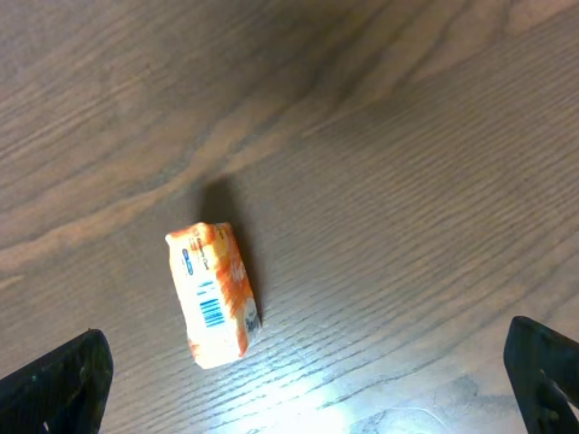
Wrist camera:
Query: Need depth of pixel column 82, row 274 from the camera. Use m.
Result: Roughly 0.270 m from the viewpoint.
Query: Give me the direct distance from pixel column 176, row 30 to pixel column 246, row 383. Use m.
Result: 0.242 m
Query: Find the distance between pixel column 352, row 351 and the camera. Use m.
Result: Roughly 0.250 m.
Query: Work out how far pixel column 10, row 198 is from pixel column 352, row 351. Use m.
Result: My estimate is 0.258 m.
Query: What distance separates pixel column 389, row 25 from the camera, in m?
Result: 0.252 m from the camera.
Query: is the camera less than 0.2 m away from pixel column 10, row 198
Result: No
